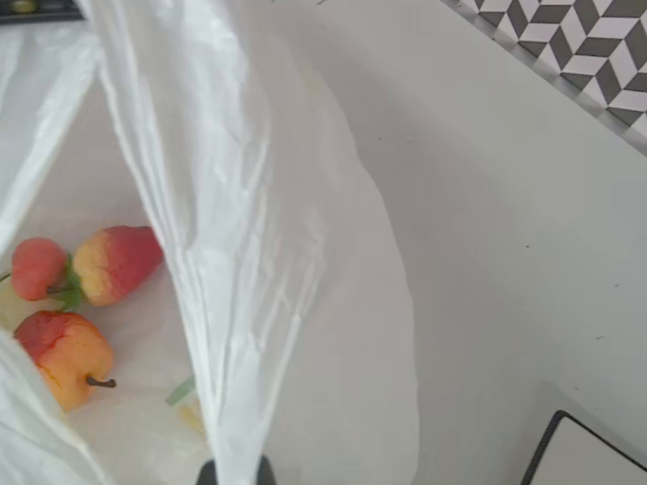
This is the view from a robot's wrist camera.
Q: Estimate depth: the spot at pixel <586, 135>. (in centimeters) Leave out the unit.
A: 51.0
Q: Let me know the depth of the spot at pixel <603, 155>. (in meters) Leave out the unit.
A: 0.502
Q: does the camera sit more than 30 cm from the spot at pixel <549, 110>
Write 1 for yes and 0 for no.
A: 1
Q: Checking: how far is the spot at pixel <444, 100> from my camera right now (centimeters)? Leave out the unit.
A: 49.6
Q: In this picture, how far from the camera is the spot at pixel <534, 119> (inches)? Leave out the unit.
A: 19.9
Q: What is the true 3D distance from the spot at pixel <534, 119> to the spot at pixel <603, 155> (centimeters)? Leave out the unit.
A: 5.8
